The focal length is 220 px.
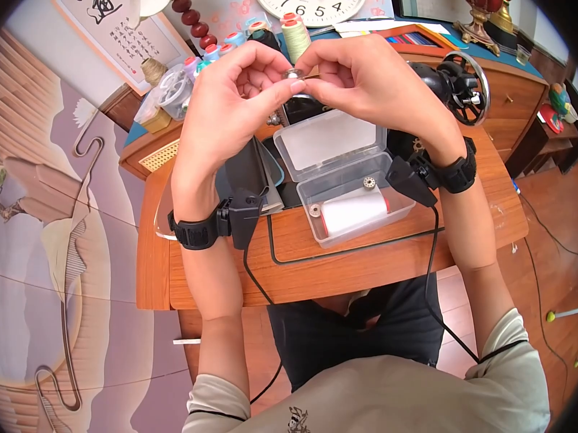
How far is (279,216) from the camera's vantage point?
1.351 ft

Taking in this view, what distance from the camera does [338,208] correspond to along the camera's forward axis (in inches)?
12.85

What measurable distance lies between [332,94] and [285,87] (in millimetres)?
39

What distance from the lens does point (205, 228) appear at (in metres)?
0.205

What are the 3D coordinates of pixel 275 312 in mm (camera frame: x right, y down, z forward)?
(-40, 292, 633)

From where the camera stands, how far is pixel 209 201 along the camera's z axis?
0.202 m

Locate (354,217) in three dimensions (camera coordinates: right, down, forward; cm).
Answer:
(9.8, 0.2, 32.4)

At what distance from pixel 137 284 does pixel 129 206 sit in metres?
0.565

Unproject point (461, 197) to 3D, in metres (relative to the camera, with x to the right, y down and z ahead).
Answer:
(0.175, -0.022, 0.174)

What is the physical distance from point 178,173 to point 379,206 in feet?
0.914

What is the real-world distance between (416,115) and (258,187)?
268 mm

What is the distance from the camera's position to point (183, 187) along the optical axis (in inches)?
6.61

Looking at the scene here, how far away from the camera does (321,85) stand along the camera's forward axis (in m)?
0.160

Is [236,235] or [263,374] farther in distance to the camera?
[263,374]

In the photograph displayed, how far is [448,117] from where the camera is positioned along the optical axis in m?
0.135

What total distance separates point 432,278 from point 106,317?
119.7 centimetres

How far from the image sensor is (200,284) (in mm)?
250

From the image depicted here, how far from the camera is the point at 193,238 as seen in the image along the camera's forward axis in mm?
200

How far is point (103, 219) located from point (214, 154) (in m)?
0.980
